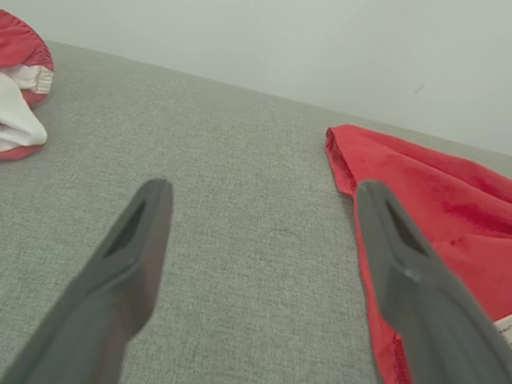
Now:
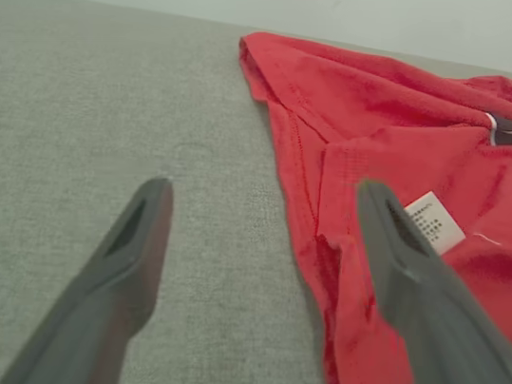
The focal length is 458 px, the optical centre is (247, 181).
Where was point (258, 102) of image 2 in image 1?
[343, 193]
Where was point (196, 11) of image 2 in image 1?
[278, 86]
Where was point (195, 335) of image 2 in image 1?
out of view
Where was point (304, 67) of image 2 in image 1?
[388, 164]
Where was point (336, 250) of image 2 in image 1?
hidden
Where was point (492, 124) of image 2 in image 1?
out of view
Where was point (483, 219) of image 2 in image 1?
out of view
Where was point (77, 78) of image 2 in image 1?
[182, 155]
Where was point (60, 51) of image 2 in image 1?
[168, 127]
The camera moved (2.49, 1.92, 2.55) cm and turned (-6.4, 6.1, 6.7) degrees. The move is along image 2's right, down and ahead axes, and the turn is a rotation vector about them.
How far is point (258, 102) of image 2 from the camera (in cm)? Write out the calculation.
In image 1: (343, 193)
Lens distortion: small
Corrected for the turn = (343, 193) rotated by (6.4, -6.1, -6.7) degrees = (291, 134)
Shift in x = 291 − 258 = 33 px
Pixels from centre = 291 − 247 = 44 px
Depth = (focal length × move right − pixels from centre × move ahead) / shift = (458 × 2.49 − 44 × 2.55) / 33 = (1140.42 − 112.2) / 33 = 1028.22 / 33 = 31.2 cm
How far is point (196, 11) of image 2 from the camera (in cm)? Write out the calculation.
In image 1: (278, 86)
Lens distortion: small
Corrected for the turn = (278, 86) rotated by (6.4, -6.1, -6.7) degrees = (215, 31)
Shift in y = 31 − 11 = 20 px
Pixels from centre = 31 − 181 = -150 px
Depth = (focal length × move down − pixels from centre × move ahead) / shift = (458 × 1.92 − (-150) × 2.55) / 20 = (879.36 − (-382.5)) / 20 = 1261.86 / 20 = 63.1 cm
